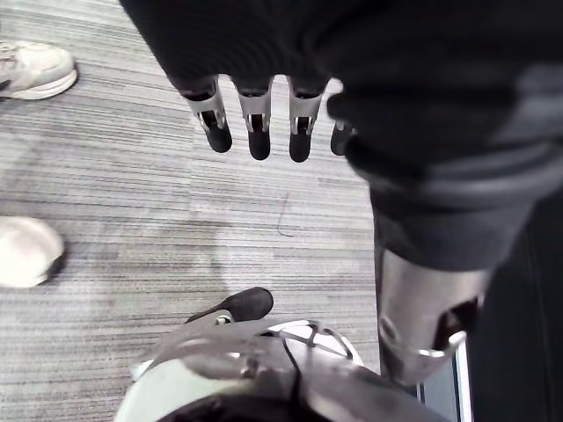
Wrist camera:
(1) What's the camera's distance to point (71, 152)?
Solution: approximately 547 mm
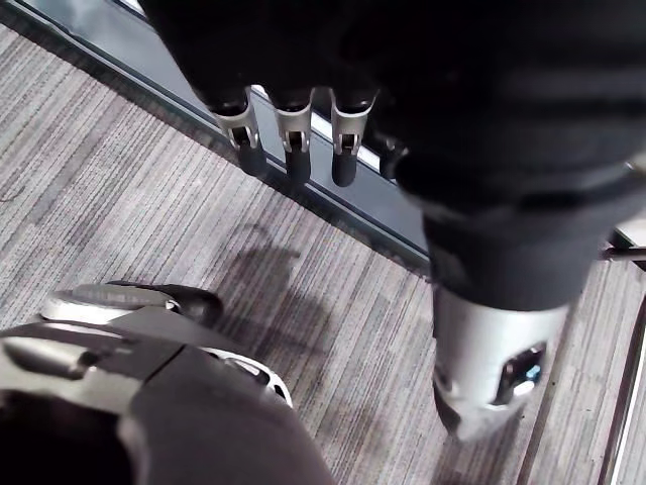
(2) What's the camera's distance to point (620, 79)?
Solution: approximately 47 mm
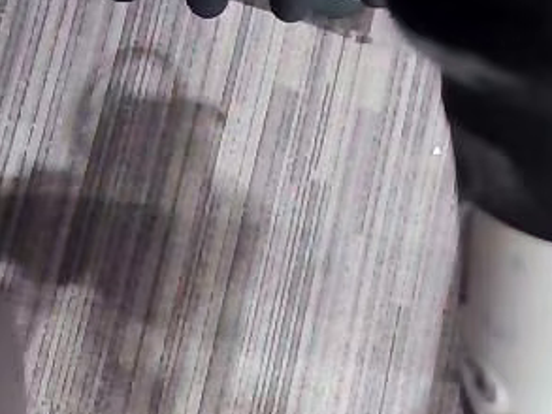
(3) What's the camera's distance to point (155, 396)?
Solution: approximately 588 mm
